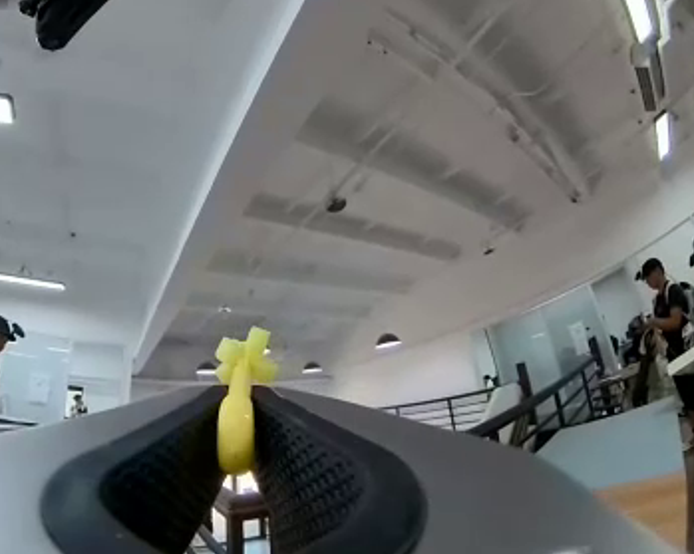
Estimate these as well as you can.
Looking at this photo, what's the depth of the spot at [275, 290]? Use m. 5.547 m
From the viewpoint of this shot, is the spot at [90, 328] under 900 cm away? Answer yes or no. yes
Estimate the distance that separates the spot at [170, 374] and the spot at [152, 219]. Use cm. 421.5 cm
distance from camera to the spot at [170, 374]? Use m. 5.781 m
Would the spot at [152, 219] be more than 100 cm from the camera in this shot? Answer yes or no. yes
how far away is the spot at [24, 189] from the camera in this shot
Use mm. 1962 mm
